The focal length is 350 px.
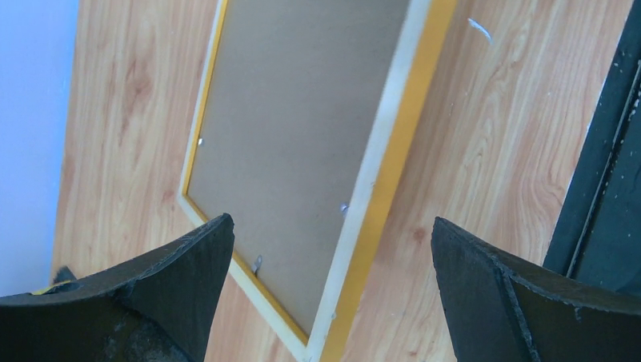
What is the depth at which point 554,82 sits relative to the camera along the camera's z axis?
0.299 metres

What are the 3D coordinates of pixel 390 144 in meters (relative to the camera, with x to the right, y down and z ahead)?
(0.038, -0.020, 0.187)

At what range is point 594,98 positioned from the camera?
0.945 feet

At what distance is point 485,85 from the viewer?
32.3 cm

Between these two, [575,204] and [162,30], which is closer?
[575,204]

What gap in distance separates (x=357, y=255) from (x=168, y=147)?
15.23 inches

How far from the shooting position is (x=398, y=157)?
19.1 centimetres

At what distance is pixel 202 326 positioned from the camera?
0.115 meters

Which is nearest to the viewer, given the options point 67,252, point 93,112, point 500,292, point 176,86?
point 500,292

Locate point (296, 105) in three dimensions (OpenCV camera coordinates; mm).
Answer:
(-18, -56, 258)

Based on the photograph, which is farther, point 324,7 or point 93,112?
point 93,112

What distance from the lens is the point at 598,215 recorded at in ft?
0.960

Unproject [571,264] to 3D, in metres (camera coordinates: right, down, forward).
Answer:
(0.230, 0.077, 0.304)

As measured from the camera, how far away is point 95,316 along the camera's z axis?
0.063 meters

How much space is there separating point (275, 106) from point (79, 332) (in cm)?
23.7

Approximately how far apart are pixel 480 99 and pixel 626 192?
0.480ft

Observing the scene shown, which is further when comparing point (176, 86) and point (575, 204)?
point (176, 86)

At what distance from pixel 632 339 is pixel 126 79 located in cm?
59.9

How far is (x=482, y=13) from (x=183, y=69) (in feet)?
1.219

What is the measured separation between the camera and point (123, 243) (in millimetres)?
542

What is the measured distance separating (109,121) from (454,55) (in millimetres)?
500

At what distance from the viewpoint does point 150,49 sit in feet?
1.627

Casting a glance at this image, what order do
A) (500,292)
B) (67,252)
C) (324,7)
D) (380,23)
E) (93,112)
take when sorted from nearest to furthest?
(500,292) < (380,23) < (324,7) < (93,112) < (67,252)
